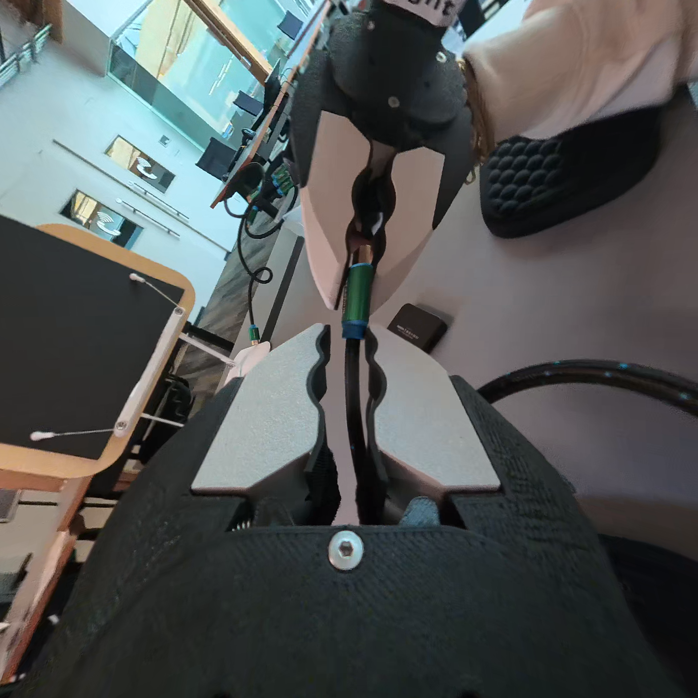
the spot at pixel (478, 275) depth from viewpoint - 28 cm
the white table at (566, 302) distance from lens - 22 cm
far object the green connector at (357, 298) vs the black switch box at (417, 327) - the black switch box
